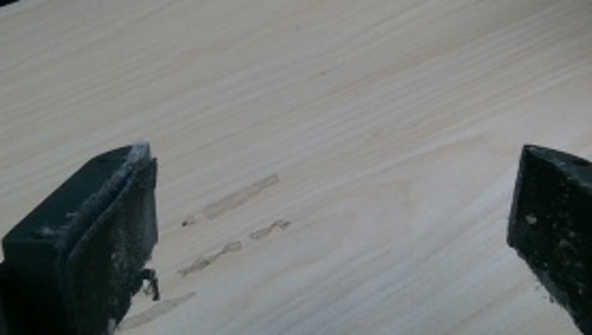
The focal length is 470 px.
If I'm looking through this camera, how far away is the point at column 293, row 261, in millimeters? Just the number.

205

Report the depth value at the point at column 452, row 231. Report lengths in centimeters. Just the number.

20.2

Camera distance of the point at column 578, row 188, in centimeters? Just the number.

8.1

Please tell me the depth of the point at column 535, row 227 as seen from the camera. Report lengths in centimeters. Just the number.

9.4

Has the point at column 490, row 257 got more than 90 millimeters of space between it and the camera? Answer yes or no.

yes

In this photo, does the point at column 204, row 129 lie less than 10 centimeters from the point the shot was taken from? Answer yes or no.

no

